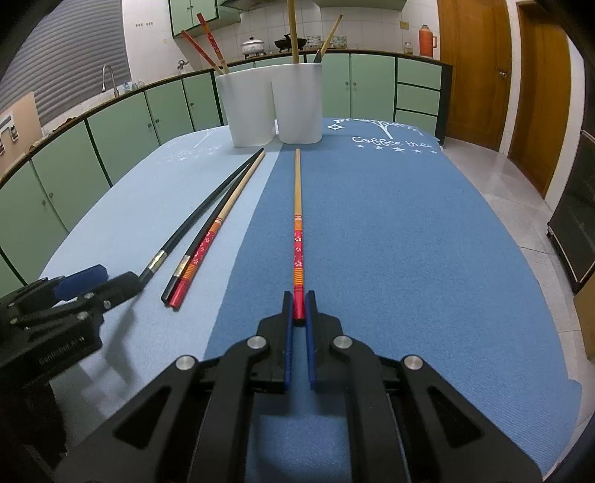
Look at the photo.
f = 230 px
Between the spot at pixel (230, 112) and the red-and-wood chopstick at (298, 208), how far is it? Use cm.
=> 21.7 centimetres
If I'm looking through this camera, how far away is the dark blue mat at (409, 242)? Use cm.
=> 15.5 centimetres
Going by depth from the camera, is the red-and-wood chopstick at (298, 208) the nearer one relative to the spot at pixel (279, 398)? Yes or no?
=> no
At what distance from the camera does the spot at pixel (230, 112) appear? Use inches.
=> 11.2 inches
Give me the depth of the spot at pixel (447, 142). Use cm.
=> 172.6 centimetres
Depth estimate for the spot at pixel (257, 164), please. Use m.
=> 0.268 metres
